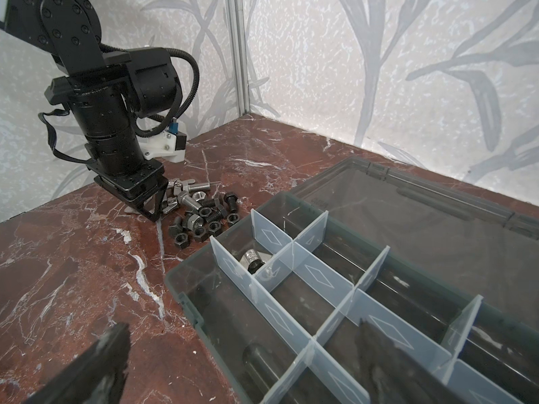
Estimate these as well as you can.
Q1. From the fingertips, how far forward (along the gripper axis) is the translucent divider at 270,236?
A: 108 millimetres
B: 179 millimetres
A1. B

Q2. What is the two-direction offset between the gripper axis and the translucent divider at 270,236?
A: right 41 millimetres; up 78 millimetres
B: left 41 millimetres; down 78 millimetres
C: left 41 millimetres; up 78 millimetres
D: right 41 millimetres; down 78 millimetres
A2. D

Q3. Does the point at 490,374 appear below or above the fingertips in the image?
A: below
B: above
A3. A

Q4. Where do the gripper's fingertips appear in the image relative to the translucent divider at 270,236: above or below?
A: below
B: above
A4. A

